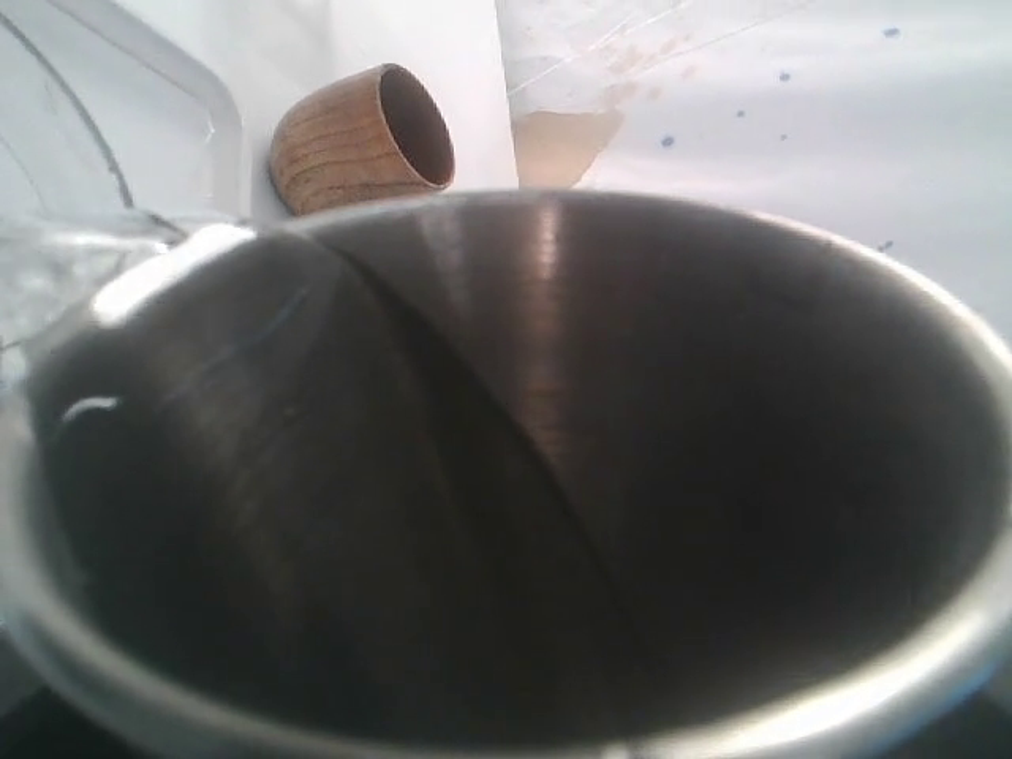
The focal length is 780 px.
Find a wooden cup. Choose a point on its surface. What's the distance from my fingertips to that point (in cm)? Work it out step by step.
Where the fingertips would meet: at (513, 563), depth ≈ 12.0 cm
Wooden cup: at (367, 138), depth ≈ 40.8 cm
Forward = object depth - fingertip depth = 40.8 - 12.0 = 28.8 cm
Right of the fingertips ≈ -7.3 cm
Down from the fingertips ≈ -14.1 cm
Total distance = sqrt(forward^2 + right^2 + down^2) = sqrt(28.8^2 + (-7.3)^2 + (-14.1)^2) = 32.9 cm
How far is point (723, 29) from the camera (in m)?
0.793
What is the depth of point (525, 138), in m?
0.876
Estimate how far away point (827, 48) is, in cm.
72.6
